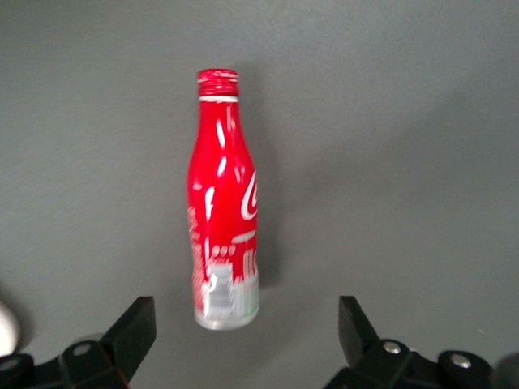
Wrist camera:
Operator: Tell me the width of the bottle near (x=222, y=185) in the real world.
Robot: 4.5 centimetres
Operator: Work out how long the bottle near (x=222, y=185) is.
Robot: 17.3 centimetres
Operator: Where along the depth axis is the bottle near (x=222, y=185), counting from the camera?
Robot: 19.7 centimetres
